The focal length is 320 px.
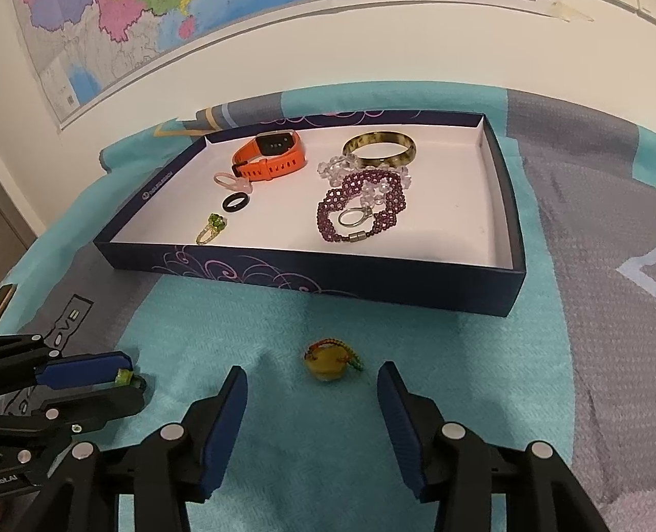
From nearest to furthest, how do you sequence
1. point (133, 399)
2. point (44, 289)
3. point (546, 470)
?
1. point (546, 470)
2. point (133, 399)
3. point (44, 289)

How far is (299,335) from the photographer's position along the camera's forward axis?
0.148 m

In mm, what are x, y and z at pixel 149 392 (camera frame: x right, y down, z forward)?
(-96, 66, 138)

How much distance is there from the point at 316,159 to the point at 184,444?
0.249m

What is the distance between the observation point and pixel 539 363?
110mm

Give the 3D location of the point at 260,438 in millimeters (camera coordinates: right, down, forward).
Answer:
(-28, 71, 114)

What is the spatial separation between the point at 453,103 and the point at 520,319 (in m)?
0.248

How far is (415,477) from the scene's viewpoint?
6.4 cm

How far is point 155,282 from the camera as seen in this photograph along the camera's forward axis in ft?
0.665

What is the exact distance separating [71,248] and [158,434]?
0.354 m

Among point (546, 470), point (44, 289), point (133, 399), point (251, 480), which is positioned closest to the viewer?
point (546, 470)

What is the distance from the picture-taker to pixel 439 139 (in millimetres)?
251

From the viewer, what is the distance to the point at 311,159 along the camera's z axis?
0.271m

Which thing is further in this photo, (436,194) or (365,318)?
(436,194)

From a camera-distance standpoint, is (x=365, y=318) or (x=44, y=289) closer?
(x=365, y=318)

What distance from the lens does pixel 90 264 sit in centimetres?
24.7

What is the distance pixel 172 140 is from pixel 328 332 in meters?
0.437

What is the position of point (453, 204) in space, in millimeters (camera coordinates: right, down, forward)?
(83, -42, 193)

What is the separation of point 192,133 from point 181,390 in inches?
15.77

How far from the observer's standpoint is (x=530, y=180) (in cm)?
19.9

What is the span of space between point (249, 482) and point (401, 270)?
10.9 cm

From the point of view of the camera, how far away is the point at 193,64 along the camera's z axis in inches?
13.56

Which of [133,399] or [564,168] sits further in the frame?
[564,168]
